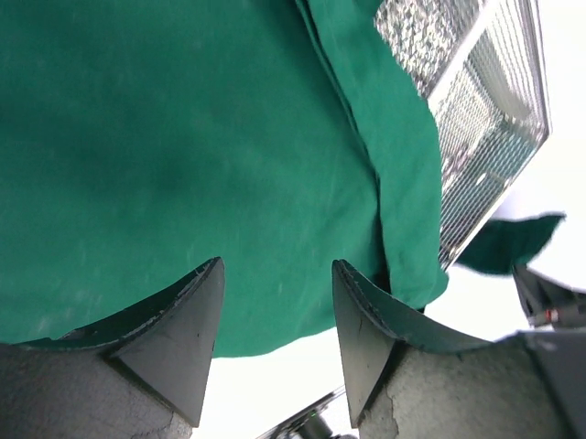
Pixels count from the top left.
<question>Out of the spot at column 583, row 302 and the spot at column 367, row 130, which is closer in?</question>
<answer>The spot at column 367, row 130 is nearer.</answer>
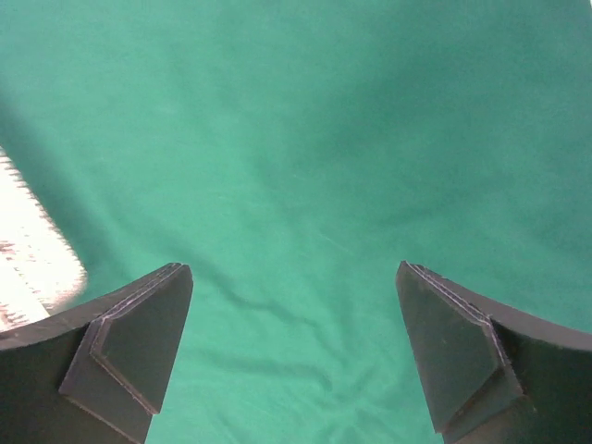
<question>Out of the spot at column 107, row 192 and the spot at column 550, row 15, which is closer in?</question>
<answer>The spot at column 550, row 15 is nearer.</answer>
